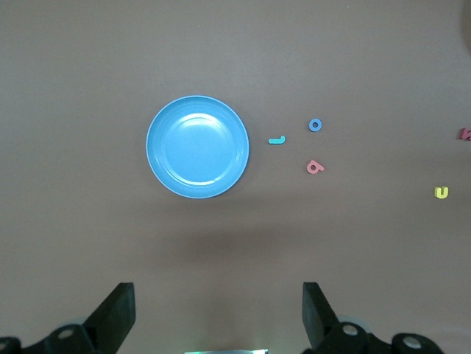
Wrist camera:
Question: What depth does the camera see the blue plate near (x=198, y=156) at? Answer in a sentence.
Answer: Along the camera's viewing axis, the blue plate near (x=198, y=156) is 57.0 centimeters out.

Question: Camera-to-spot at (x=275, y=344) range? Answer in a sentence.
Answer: Relative to the camera, the spot at (x=275, y=344) sits at a depth of 64.7 centimeters.

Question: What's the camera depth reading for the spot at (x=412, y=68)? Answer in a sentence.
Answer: Relative to the camera, the spot at (x=412, y=68) sits at a depth of 55.6 centimeters.

